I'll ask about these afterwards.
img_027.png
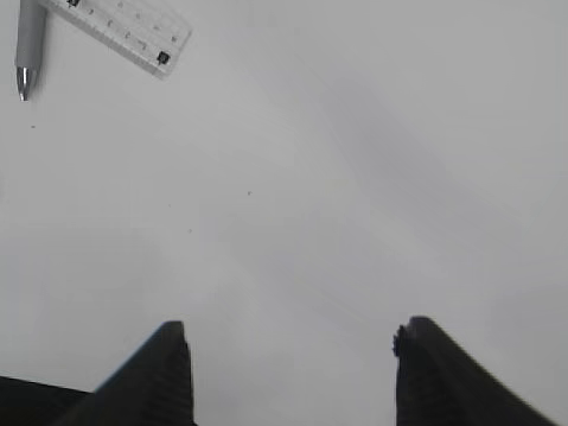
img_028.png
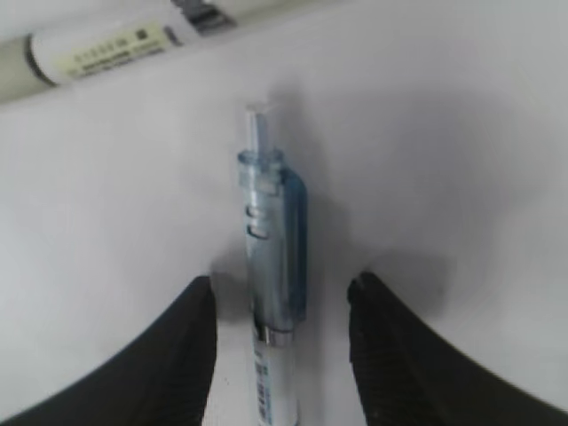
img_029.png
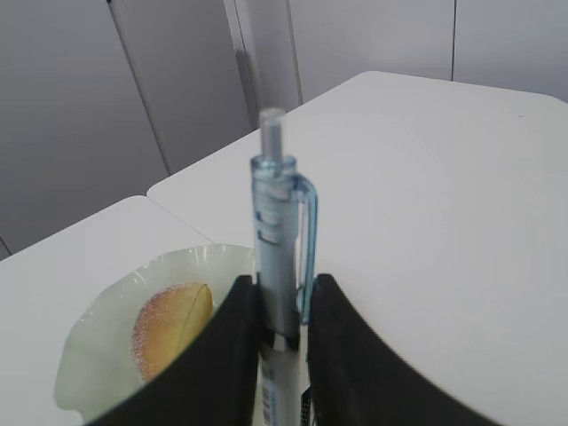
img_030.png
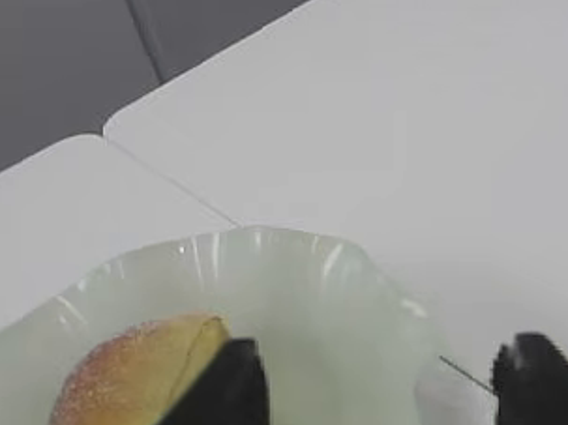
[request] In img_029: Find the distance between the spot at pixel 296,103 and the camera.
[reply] 138.2 cm
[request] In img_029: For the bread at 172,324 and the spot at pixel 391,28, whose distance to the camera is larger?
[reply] The spot at pixel 391,28
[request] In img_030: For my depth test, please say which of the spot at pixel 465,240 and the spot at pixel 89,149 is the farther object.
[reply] The spot at pixel 89,149
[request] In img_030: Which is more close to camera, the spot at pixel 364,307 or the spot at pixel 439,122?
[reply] The spot at pixel 364,307
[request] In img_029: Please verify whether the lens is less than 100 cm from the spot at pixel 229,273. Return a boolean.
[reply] True
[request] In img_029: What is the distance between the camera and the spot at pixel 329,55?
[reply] 117.3 cm
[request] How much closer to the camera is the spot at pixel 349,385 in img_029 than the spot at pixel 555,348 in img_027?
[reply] 22.6 cm
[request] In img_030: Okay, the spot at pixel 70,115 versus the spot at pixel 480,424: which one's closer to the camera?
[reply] The spot at pixel 480,424
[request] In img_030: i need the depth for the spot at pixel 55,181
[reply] 68.4 cm
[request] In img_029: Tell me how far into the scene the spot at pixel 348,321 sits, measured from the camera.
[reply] 9.0 cm
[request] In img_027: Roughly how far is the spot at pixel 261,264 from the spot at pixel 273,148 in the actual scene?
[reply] 6.2 cm
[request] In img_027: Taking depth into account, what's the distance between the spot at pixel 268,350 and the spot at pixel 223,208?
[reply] 8.0 cm
